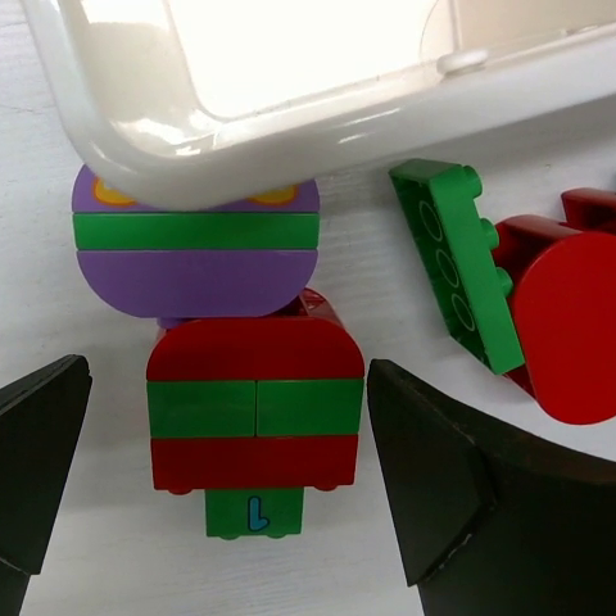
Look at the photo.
1. To touch the green brick @ x=189, y=410 and then the green lego @ x=436, y=193, should the gripper travel to the left or right?
a) right
b) left
a
2. If I put my fingers on the right side of the green brick @ x=189, y=410, from the camera's view, are they between the green brick @ x=189, y=410 and the green lego @ x=436, y=193?
a) no
b) yes
b
